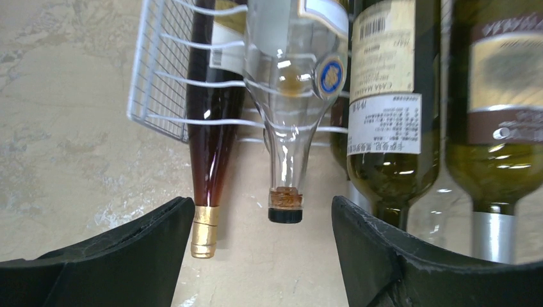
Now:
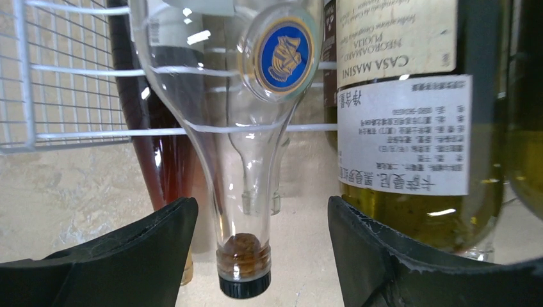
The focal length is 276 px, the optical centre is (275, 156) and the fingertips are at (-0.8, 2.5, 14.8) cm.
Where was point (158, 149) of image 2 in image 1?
[207, 144]
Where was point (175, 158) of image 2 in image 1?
[219, 153]
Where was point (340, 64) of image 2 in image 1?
[354, 88]
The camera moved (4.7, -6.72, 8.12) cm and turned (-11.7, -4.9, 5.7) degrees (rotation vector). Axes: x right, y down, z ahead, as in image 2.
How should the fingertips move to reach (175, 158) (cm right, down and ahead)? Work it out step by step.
In image 1: (219, 153)
Lens distortion: small
Corrected for the turn = (219, 153) rotated by (11.7, 4.9, -5.7) degrees = (239, 101)
Parallax in x = 239 − 175 = 64 px
Pixels from centre = 239 − 275 = -36 px
Depth = (focal length × move right − pixels from centre × move ahead) ÷ parallax = (276 × 4.7 − (-36) × 8.12) ÷ 64 = (1297.2 − (-292.32)) ÷ 64 = 1589.52 ÷ 64 = 24.8 cm
Right of the camera = (x − centre x) × depth ÷ focal length = (175 − 275) × 24.8 ÷ 276 = -9.0 cm
Down from the camera = (y − centre y) × depth ÷ focal length = (158 − 156) × 24.8 ÷ 276 = 0.2 cm
Offset = (right, down, depth) − fingertips = (-9.0, 0.2, 24.8) − (-0.8, 2.5, 14.8) = (-8.2, -2.3, 10.0) cm
Would the fingertips close on that exact spot? no
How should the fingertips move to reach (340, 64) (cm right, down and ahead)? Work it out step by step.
In image 1: (354, 88)
Lens distortion: small
Corrected for the turn = (354, 88) rotated by (11.7, 4.9, -5.7) degrees = (377, 11)
Parallax in y = 11 − 64 = -53 px
Pixels from centre = 11 − 156 = -145 px
Depth = (focal length × move down − pixels from centre × move ahead) ÷ parallax = (276 × (-6.72) − (-145) × 8.12) ÷ (-53) = (-1854.72 − (-1177.4)) ÷ (-53) = -677.32 ÷ (-53) = 12.8 cm
Right of the camera = (x − centre x) × depth ÷ focal length = (340 − 275) × 12.8 ÷ 276 = 3.0 cm
Down from the camera = (y − centre y) × depth ÷ focal length = (64 − 156) × 12.8 ÷ 276 = -4.3 cm
Offset = (right, down, depth) − fingertips = (3.0, -4.3, 12.8) − (-0.8, 2.5, 14.8) = (3.8, -6.8, -2.0) cm
Would the fingertips close on that exact spot? no
